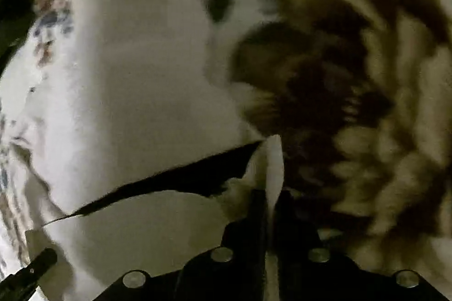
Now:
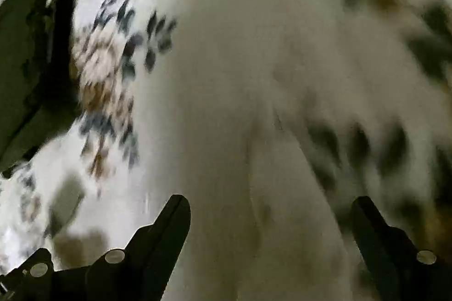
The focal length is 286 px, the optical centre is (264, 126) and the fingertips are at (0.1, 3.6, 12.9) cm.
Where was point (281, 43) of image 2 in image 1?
out of view
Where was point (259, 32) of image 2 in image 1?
out of view
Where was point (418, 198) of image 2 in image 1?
out of view
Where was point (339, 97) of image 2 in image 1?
out of view
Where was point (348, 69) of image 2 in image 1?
out of view
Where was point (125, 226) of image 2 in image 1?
[62, 94]
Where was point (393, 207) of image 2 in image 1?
out of view
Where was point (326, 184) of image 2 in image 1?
out of view
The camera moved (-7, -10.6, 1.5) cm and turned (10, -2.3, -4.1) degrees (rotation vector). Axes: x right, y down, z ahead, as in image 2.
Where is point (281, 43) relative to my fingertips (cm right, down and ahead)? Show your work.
In image 1: out of view, so can't triangulate
Estimated depth ≈ 20.1 cm
Right of the camera ≈ 1.2 cm
Down from the camera ≈ -6.0 cm
Offset = (right, down, depth) - fingertips = (1.2, -6.0, 20.1) - (0.1, 3.6, 12.9) = (1.1, -9.6, 7.2) cm
Between the fingers? no
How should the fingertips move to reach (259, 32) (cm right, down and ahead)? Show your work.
In image 1: out of view, so can't triangulate
Estimated depth ≈ 21.0 cm
Right of the camera ≈ -0.4 cm
Down from the camera ≈ -7.2 cm
Offset = (right, down, depth) - fingertips = (-0.4, -7.2, 21.0) - (0.1, 3.6, 12.9) = (-0.5, -10.8, 8.1) cm
Between the fingers? no
